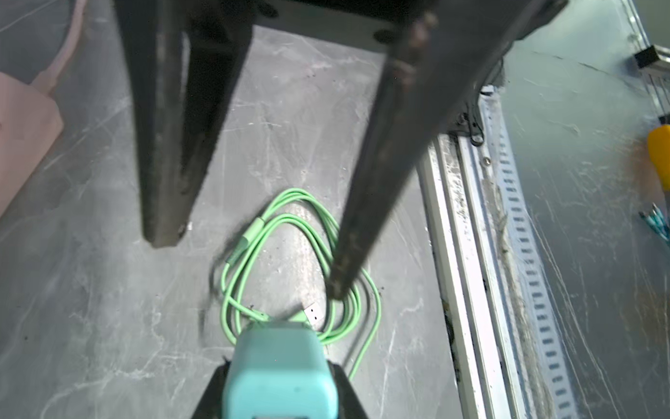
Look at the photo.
Could you estimate how far the small teal plug adapter near (282, 387) is from the camera (cm)? The camera is 7.0 cm from the small teal plug adapter near (282, 387).
Which object has the greater depth, the point at (187, 336) or the point at (618, 159)? The point at (618, 159) is farther.
how far is it the small teal plug adapter near (282, 387) to the point at (629, 201)
Answer in cm. That's roughly 59.9 cm.
The point at (277, 382) is it farther from camera than the point at (629, 201)? no
In this picture, how far from the camera is the point at (598, 324) (cm)? It's about 41.2 cm away.
